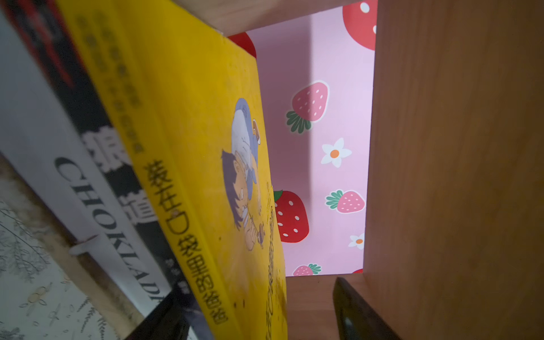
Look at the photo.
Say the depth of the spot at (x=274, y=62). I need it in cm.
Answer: Seen from the camera, the spot at (x=274, y=62) lies at a depth of 32.8 cm.
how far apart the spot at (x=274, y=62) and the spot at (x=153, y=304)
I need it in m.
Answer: The estimated distance from the spot at (x=153, y=304) to the spot at (x=274, y=62) is 0.349 m.
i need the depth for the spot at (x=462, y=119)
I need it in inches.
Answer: From the lens, the spot at (x=462, y=119) is about 4.3 in away.
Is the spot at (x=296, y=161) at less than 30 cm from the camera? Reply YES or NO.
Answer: NO
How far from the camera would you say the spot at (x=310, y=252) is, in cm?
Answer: From the viewpoint of this photo, the spot at (x=310, y=252) is 57.3 cm away.
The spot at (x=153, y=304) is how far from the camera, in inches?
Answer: The z-distance from the camera to the spot at (x=153, y=304) is 3.2 in.
